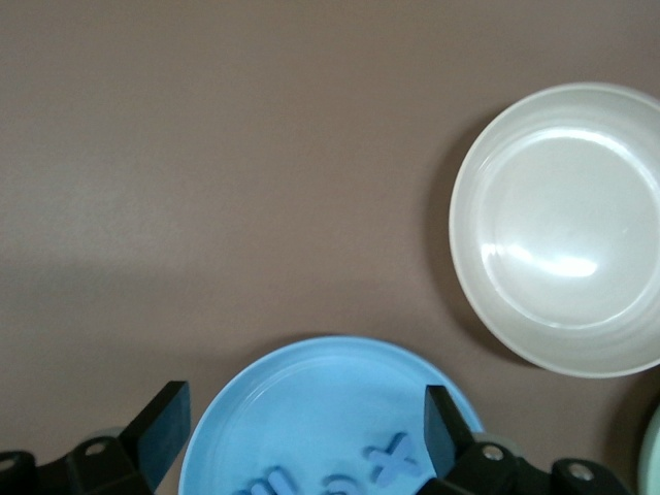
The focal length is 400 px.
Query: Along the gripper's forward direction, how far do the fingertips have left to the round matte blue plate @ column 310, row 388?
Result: 10.1cm or so.
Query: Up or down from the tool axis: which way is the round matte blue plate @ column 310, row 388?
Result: It's down.
